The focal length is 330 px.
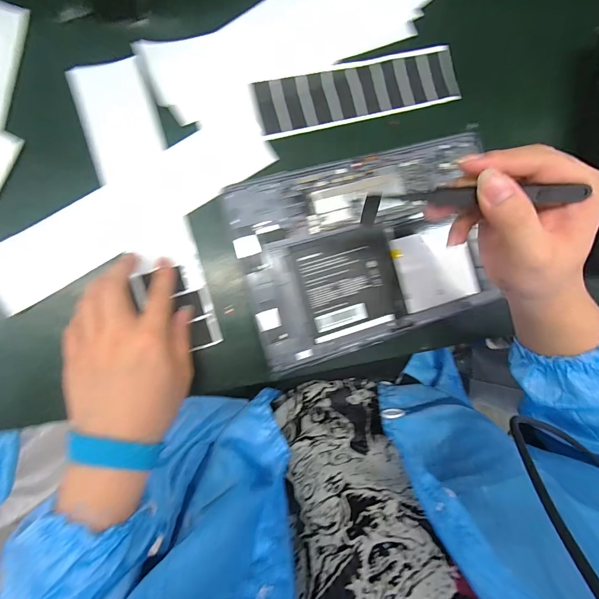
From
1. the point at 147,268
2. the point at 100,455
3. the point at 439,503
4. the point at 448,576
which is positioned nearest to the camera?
the point at 448,576

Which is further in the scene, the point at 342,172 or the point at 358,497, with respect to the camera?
the point at 342,172

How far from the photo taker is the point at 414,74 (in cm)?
34.9

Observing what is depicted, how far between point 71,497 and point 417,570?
0.722 feet

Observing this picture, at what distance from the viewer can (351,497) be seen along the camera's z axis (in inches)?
9.38

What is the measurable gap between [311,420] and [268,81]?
345 millimetres

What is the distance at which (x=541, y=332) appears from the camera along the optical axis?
25.4cm

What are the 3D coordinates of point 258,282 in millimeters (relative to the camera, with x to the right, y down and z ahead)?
(-37, -15, 293)

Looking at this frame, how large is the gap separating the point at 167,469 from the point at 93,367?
281mm

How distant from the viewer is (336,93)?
1.091 ft

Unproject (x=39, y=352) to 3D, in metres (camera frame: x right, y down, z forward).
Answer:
(-0.233, 0.047, 0.295)

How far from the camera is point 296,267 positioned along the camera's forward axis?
297 millimetres

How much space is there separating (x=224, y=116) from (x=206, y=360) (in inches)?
9.09

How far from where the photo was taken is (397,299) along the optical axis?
30.9 cm

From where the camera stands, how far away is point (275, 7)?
0.321 m

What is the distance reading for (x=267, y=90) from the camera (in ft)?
1.052

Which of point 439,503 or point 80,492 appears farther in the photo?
point 80,492

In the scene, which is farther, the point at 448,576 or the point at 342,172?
the point at 342,172

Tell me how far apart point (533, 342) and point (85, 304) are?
0.352 meters

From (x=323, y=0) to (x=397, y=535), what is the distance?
459 mm

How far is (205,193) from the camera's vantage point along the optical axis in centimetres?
30.6

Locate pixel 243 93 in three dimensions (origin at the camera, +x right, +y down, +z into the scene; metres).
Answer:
(-0.053, -0.197, 0.315)

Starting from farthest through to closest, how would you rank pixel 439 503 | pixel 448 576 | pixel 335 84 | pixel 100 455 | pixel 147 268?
pixel 335 84 → pixel 147 268 → pixel 100 455 → pixel 439 503 → pixel 448 576
